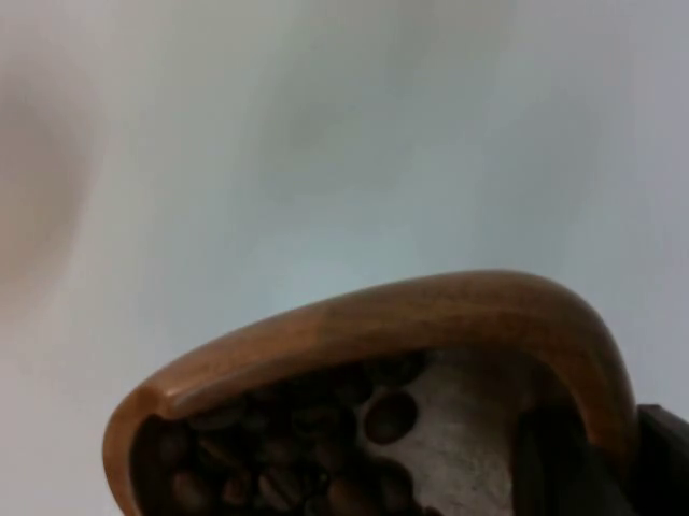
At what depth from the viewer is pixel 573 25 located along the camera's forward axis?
32.9 cm

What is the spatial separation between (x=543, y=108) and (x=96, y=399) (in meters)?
0.277

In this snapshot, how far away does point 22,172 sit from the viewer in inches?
13.48

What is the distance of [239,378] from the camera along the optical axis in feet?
0.379

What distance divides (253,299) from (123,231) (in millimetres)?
76

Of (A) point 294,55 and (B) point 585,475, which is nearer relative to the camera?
(B) point 585,475

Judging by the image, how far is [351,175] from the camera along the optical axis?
338 mm

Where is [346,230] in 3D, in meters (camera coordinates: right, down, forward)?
(0.001, -0.024, 0.341)

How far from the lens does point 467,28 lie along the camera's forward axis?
330 mm

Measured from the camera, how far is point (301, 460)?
0.128 meters

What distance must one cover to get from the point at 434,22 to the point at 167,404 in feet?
0.892

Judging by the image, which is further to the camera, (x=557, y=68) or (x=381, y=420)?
(x=557, y=68)

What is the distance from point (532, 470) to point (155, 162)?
0.280 m

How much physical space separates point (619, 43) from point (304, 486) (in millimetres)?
294

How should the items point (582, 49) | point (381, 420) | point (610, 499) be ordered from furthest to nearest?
1. point (582, 49)
2. point (381, 420)
3. point (610, 499)

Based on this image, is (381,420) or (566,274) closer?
(381,420)

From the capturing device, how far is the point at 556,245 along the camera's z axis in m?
0.338

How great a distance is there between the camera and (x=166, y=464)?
12.6cm

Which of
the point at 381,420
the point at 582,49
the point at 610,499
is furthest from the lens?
the point at 582,49

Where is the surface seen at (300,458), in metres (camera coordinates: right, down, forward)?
(-0.008, 0.035, 0.128)

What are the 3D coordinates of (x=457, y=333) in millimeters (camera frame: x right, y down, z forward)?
(19, 10, 109)

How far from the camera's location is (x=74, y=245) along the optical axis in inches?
13.59
